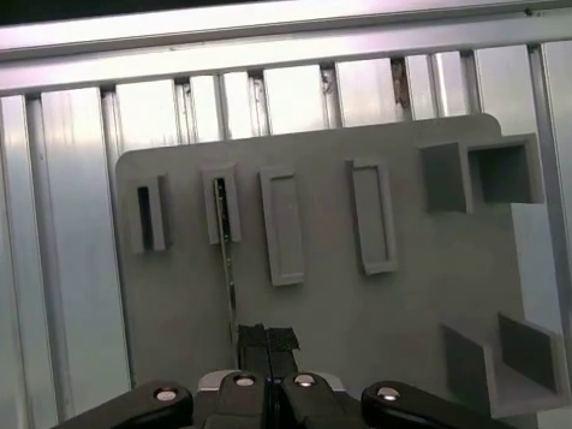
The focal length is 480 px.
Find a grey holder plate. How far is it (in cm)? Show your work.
Position in the image: (344, 258)
Edge pixels: (123, 286), (514, 251)
Apparent size = sqrt((514 - 123)^2 + (286 - 251)^2) = 393 px
Physical size ≈ 20.9 cm
Distance = focal length * physical size / apparent size = 480 * 20.9 / 393 = 25.5 cm
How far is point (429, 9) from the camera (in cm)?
26.4
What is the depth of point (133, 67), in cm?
25.6
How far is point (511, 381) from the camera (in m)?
0.231
